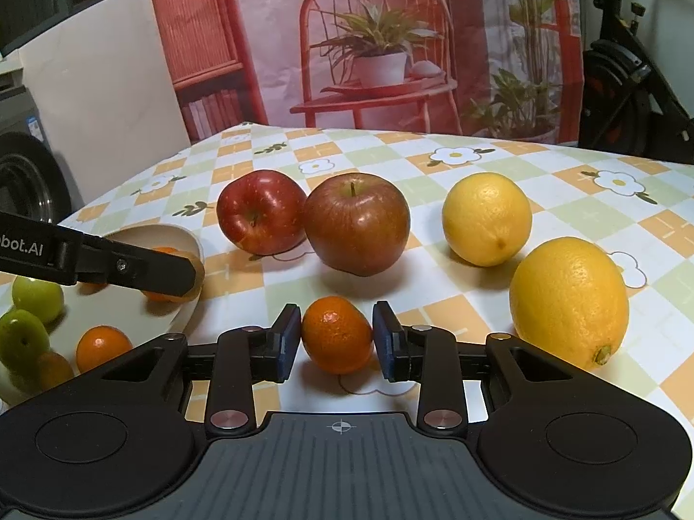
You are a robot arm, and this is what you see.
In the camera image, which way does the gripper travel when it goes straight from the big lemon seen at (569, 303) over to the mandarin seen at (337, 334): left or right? left
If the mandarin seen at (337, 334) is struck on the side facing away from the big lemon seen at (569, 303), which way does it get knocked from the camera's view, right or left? right
